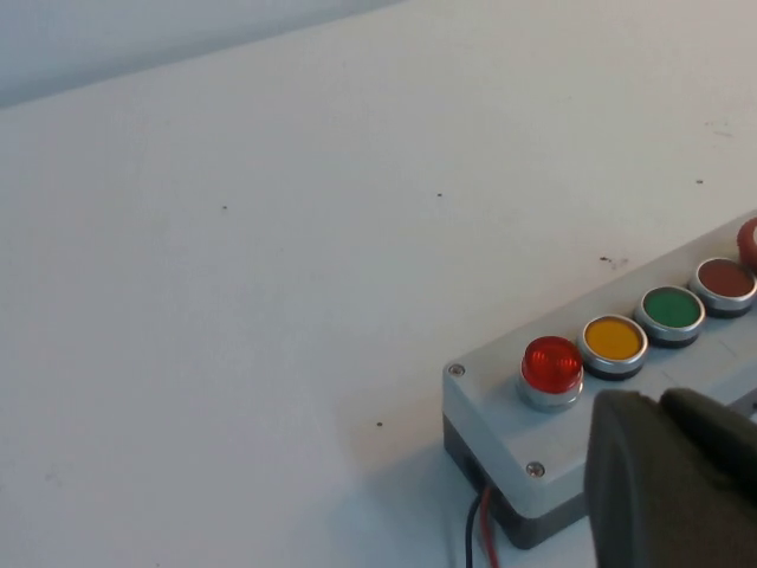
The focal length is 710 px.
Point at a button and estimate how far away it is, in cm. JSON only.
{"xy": [668, 314], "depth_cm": 32.1}
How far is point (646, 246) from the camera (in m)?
0.462
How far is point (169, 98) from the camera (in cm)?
64.0
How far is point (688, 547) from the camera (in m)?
0.072
